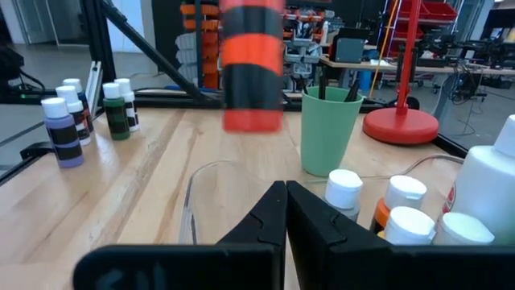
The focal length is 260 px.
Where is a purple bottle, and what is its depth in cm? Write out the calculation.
Position in the image: (59, 122)
Edge pixels: (52, 98), (73, 166)
Size in the image = √((73 - 52)² + (166 - 98)²) = 71 px
True size ≈ 10.0 cm
Distance from the camera = focal length · true size / size in the image = 260 · 10.0 / 71 = 36.6 cm
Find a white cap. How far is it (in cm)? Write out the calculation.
Position in the image: (344, 181)
Edge pixels: (327, 185), (358, 192)
Size in the image = √((358 - 327)² + (192 - 185)²) = 32 px
True size ≈ 2.4 cm
Distance from the camera = focal length · true size / size in the image = 260 · 2.4 / 32 = 19.5 cm
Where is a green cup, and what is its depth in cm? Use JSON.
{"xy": [330, 115], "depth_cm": 34.5}
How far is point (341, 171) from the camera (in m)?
0.21
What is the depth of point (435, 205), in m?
0.35
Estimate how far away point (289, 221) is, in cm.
8.9
